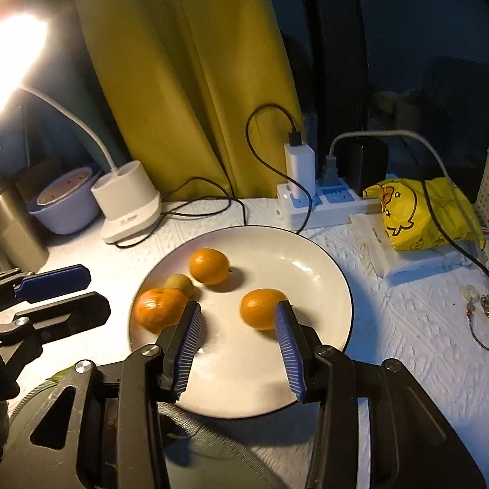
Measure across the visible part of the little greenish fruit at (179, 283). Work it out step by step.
Physical size ≈ 2.6 cm
Edges: (167, 278), (194, 289)
Size in pixels = √((194 - 167)² + (289 - 278)²) = 29 px
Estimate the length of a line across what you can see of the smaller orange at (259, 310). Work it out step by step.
Physical size ≈ 3.2 cm
Edges: (252, 327), (269, 288)
Size in pixels = √((269 - 252)² + (327 - 288)²) = 43 px
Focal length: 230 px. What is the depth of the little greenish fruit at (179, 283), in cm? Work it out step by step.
Distance = focal length · physical size / size in pixels = 230 · 2.6 / 29 = 20.6 cm
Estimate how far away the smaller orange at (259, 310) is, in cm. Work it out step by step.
Distance = focal length · physical size / size in pixels = 230 · 3.2 / 43 = 17.1 cm
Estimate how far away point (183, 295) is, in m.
0.18
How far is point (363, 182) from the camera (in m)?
0.23
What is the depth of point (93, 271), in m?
0.27
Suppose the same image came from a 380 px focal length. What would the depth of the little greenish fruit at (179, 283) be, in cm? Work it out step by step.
Distance = focal length · physical size / size in pixels = 380 · 2.6 / 29 = 34.1 cm
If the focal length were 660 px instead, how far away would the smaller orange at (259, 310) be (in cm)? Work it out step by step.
Distance = focal length · physical size / size in pixels = 660 · 3.2 / 43 = 49.1 cm
